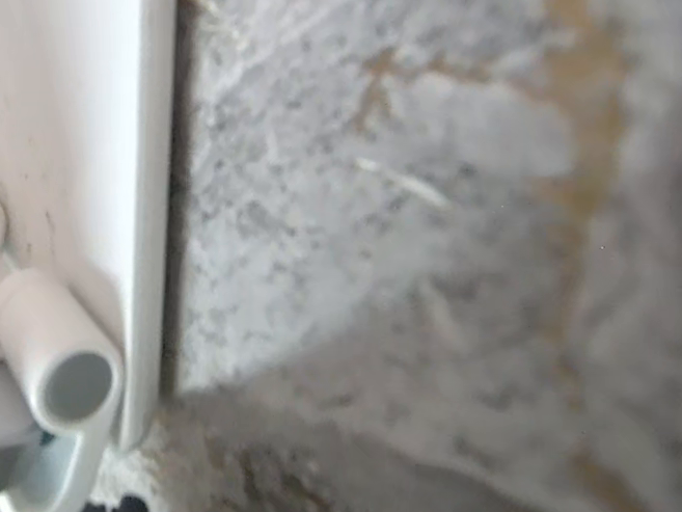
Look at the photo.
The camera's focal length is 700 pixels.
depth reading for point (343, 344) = 6.9 cm.
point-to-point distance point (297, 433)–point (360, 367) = 1.4 cm.
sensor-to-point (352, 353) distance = 6.8 cm.
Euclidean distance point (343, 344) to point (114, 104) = 3.4 cm.
